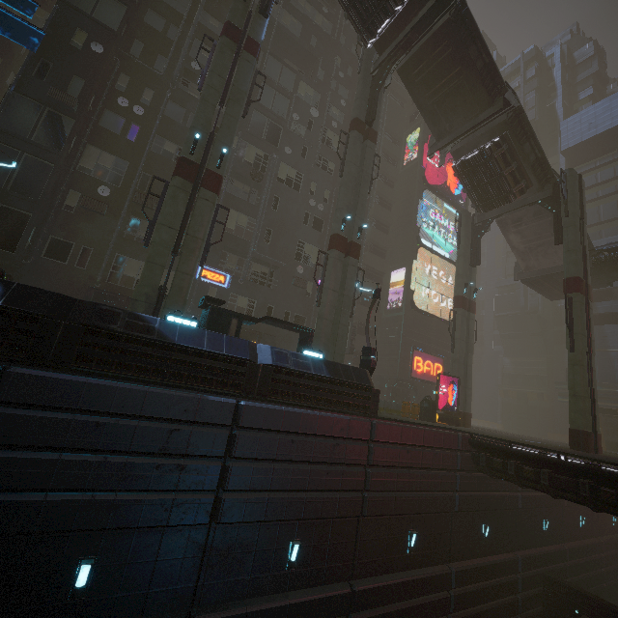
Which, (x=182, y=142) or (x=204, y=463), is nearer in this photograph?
(x=204, y=463)

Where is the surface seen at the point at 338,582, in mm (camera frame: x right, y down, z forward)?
(1115, 10368, 11703)

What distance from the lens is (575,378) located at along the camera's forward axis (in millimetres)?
17594

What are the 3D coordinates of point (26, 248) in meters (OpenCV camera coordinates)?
(-14.82, -3.17, 16.22)

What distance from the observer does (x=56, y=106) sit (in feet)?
55.0

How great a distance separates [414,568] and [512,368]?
45.8 meters

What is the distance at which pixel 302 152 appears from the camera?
2739cm

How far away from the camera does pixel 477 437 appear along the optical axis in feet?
52.1

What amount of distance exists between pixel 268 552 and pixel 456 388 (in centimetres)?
1696

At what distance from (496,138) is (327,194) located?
13236mm

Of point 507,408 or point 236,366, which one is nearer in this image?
point 236,366

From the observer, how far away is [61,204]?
1762 centimetres

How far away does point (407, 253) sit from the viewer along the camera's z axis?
31984mm

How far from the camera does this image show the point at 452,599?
14.2 meters

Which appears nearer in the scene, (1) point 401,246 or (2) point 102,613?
(2) point 102,613

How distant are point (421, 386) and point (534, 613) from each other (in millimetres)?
15897

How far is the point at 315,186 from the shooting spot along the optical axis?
2755 cm

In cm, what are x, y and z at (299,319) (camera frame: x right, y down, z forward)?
(-74, 82, 2500)

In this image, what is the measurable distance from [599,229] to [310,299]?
39.4 m

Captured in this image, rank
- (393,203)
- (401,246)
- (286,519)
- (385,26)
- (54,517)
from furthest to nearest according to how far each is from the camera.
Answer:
(393,203), (401,246), (385,26), (286,519), (54,517)

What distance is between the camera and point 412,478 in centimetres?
1380

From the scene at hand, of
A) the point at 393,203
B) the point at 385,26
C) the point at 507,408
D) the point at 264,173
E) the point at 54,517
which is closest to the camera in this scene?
the point at 54,517

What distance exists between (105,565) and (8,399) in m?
4.96
